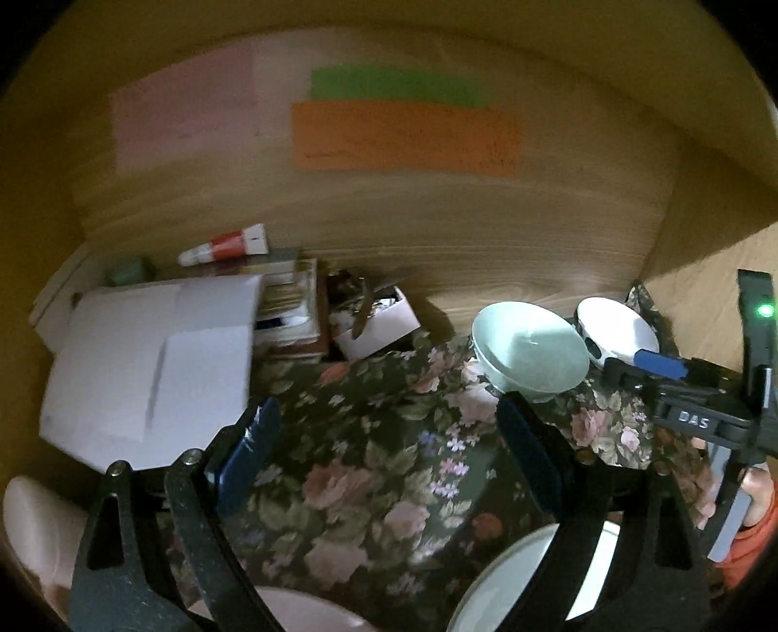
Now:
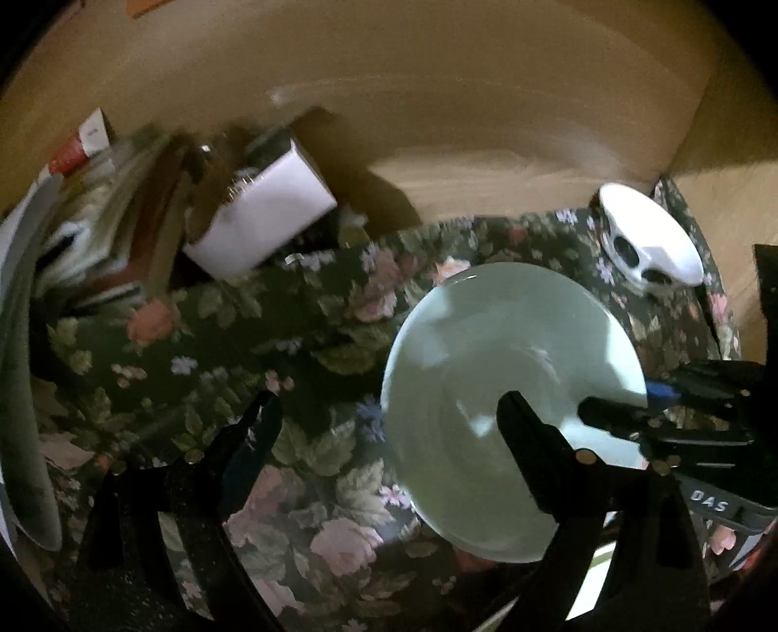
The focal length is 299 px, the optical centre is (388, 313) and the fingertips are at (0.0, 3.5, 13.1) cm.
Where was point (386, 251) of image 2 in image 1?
[440, 352]
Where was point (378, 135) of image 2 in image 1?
[436, 281]
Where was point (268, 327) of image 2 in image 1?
[380, 386]
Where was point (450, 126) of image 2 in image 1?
[478, 275]
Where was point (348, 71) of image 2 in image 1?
[425, 242]
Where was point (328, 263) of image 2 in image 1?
[413, 356]
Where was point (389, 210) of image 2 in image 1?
[440, 327]
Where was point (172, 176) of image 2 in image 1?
[322, 289]
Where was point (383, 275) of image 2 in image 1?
[436, 366]
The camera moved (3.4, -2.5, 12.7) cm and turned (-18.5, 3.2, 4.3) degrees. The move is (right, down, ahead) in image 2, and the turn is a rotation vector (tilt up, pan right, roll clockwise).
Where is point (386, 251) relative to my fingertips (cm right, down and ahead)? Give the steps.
In image 1: (440, 352)
Lens distortion: small
With the camera's turn undone = (440, 352) rotated by (18.5, -3.2, -4.3) degrees = (422, 251)
Shift in x = 422 - 386 = 36 px
Pixels from centre = 422 - 388 = 34 px
Depth = (focal length * move right - pixels from centre * move ahead) / shift = (299 * 3.4 - 34 * 12.7) / 36 = (1016.6 - 431.8) / 36 = 584.8 / 36 = 16.2 cm
Right of the camera = (x - centre x) * depth / focal length = (386 - 388) * 16.2 / 299 = -0.1 cm
Down from the camera = (y - centre y) * depth / focal length = (251 - 313) * 16.2 / 299 = -3.4 cm
From the fingertips = (right, down, depth) - fingertips = (-0.1, -3.4, 16.2) - (0.0, 3.5, 13.1) = (-0.1, -6.9, 3.1) cm
If I closed now, would that point be between the fingertips? no
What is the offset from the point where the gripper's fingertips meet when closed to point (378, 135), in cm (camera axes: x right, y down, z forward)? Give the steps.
In image 1: (436, 281)
Lens distortion: too large to triangulate
Depth: about 16.9 cm
Right of the camera: about -0.7 cm
Down from the camera: about -11.5 cm
From the fingertips = (right, down, depth) - fingertips = (-0.7, -11.5, 16.9) - (0.0, 3.5, 13.1) = (-0.7, -15.0, 3.8) cm
If I closed now, would that point be between the fingertips? no
